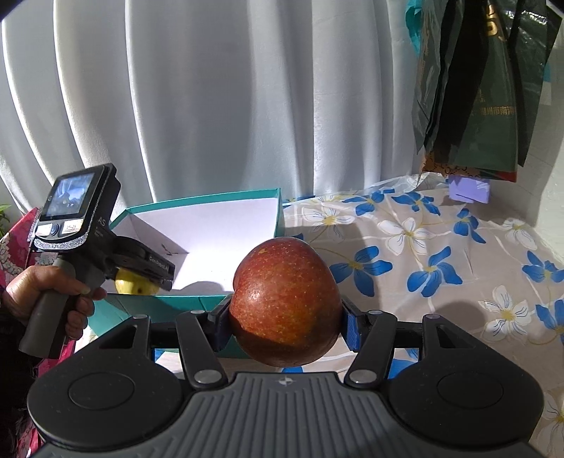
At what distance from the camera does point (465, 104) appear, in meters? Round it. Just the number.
0.27
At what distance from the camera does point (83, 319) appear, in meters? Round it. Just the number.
0.18
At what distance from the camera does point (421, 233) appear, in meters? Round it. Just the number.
0.42
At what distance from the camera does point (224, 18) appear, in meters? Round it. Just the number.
0.34
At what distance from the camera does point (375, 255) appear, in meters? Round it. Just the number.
0.39
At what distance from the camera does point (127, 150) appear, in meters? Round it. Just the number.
0.43
